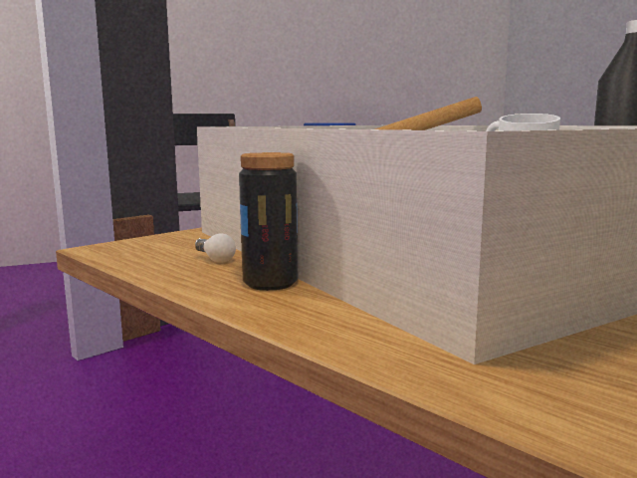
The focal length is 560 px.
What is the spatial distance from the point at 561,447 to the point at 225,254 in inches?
18.74

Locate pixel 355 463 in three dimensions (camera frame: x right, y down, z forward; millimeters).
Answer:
(90, 542, 1344)

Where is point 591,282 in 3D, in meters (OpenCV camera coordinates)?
(0.232, 0.037, 0.473)

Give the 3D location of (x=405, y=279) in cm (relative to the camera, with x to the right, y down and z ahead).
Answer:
(7.4, 3.4, 47.2)

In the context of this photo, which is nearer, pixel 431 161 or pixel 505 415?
pixel 505 415

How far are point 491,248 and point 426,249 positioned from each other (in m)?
0.06

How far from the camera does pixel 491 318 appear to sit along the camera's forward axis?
0.41 metres

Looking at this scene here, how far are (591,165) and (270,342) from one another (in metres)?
0.30

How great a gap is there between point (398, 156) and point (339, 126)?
1.865 feet

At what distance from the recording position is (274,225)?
579 millimetres

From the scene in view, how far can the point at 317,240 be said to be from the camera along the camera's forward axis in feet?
1.95

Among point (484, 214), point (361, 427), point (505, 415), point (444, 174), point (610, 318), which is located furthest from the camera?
point (361, 427)

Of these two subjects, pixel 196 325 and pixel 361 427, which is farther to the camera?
pixel 361 427

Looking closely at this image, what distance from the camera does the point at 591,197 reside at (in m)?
0.45

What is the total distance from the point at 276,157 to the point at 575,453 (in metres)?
0.38

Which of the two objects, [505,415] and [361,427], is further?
[361,427]

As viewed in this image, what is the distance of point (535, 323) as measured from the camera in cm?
44.3

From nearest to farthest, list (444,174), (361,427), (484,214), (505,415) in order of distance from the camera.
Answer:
(505,415) → (484,214) → (444,174) → (361,427)

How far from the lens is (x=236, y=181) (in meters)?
0.77

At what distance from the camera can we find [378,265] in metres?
0.50

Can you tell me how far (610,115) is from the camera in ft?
2.55

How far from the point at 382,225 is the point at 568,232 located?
5.94 inches

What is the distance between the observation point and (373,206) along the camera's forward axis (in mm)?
500
